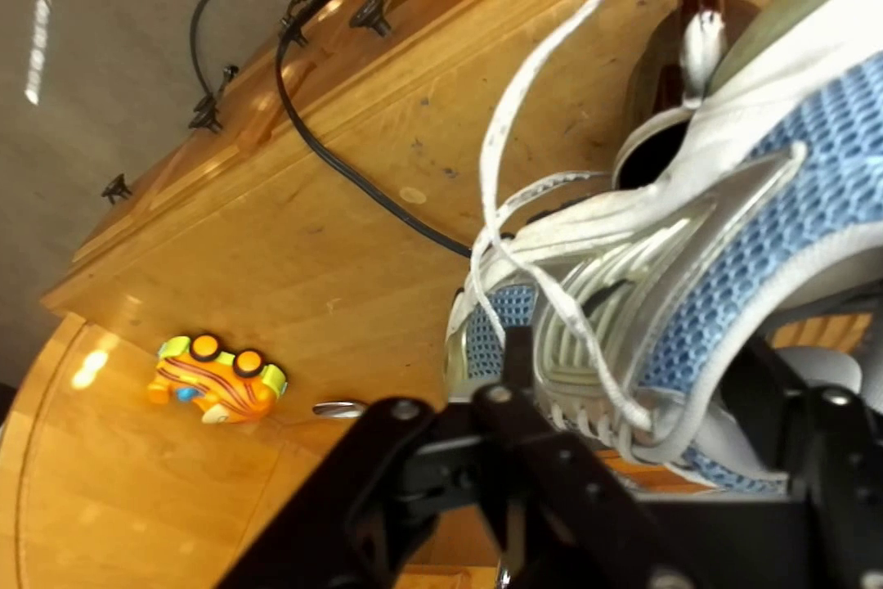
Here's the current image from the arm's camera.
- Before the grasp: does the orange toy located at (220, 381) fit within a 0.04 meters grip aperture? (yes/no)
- no
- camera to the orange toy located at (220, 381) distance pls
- Along the camera's viewing axis, the orange toy located at (220, 381) is 59.5 centimeters out.
